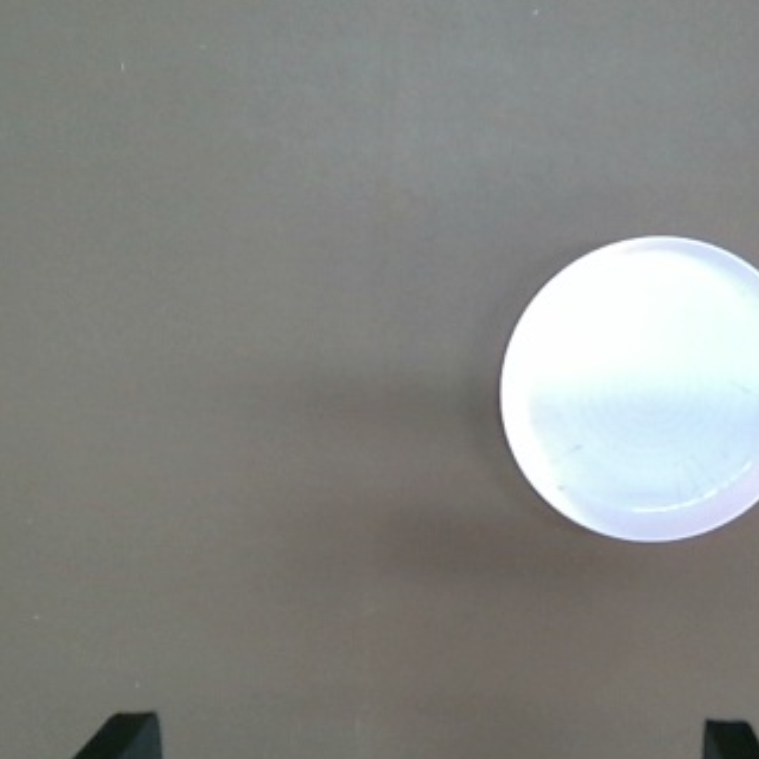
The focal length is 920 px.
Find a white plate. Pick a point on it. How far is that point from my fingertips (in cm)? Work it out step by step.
Where the fingertips would meet: pixel (440, 741), depth ~ 16.4 cm
White plate: pixel (655, 377), depth ~ 56.1 cm
Forward = object depth - fingertip depth = 56.1 - 16.4 = 39.7 cm
Right of the fingertips ~ 10.5 cm
Down from the fingertips ~ -7.7 cm
Distance = sqrt(forward**2 + right**2 + down**2) = sqrt(39.7**2 + 10.5**2 + (-7.7)**2) = 41.8 cm
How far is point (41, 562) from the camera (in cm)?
58.9
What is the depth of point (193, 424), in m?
0.571
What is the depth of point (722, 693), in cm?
60.7
